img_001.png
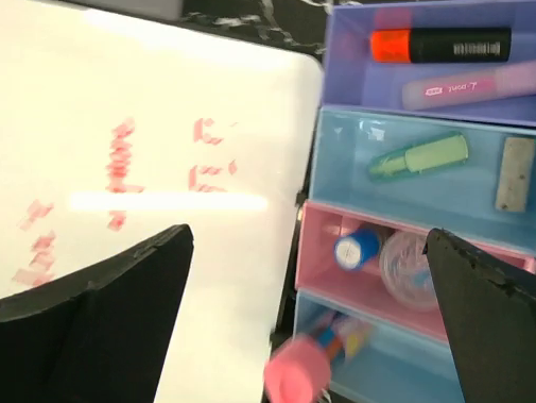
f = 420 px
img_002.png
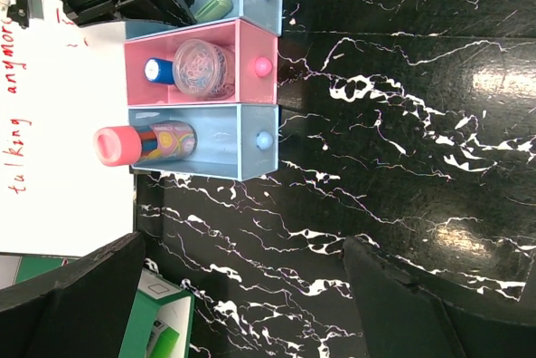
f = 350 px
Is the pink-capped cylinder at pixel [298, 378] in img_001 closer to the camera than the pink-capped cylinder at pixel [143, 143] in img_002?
yes
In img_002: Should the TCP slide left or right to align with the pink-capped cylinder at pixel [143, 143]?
left
